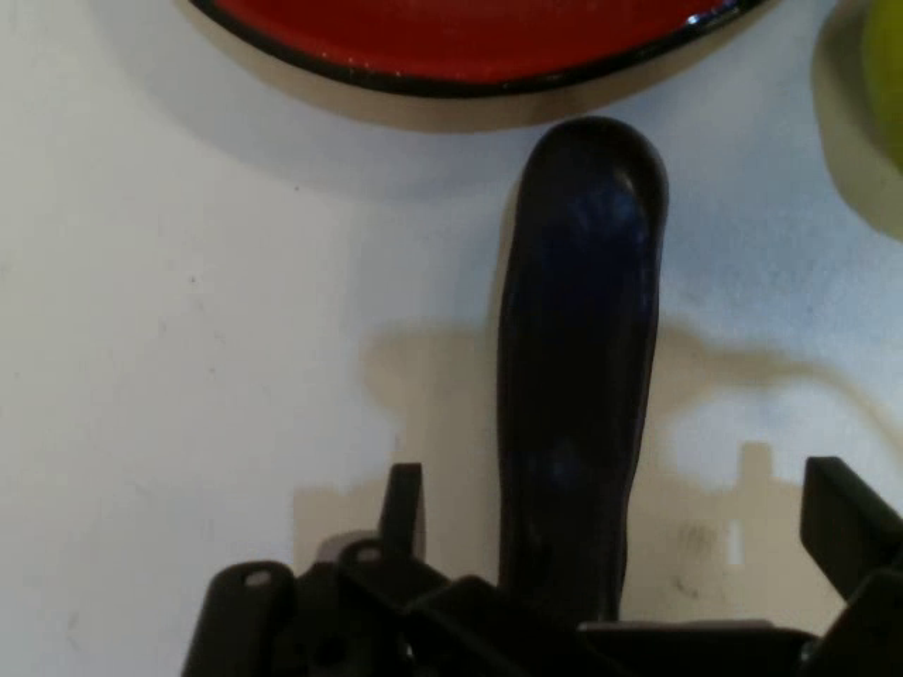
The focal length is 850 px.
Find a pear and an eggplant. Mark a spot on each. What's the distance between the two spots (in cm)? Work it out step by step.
Pear: at (878, 83), depth ~ 19.8 cm
Eggplant: at (579, 381), depth ~ 21.4 cm
Difference across the image ~ 9.6 cm
Depth difference = 21.4 - 19.8 = 1.6 cm
Total distance = sqrt(difference across the image**2 + depth difference**2) = sqrt(9.6**2 + 1.6**2) = 9.7 cm
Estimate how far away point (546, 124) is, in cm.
24.2
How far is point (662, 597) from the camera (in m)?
0.231
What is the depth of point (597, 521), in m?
0.213
